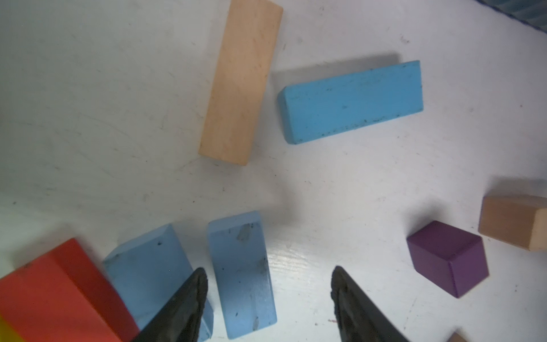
I need to know whether the blue brick at (241,275) is less than 7.8 mm from the hand's fingertips.
Answer:
No
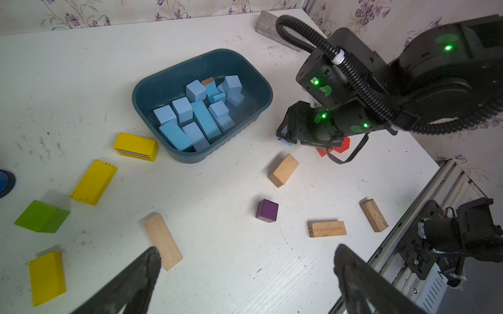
I need to know whether the green block at (40,216) is less than 200 mm from the hand's fingertips.
Answer:
No
